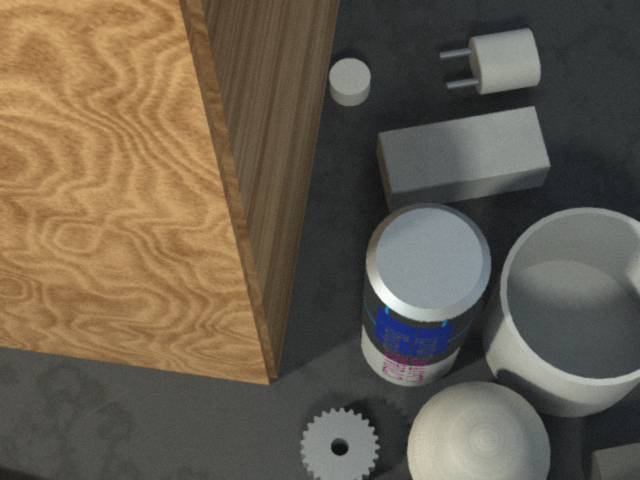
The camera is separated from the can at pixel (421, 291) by 0.501 metres.
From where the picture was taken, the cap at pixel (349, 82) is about 0.666 metres away.
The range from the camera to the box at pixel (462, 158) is 0.634 metres.
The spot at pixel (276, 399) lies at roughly 0.622 metres from the camera.
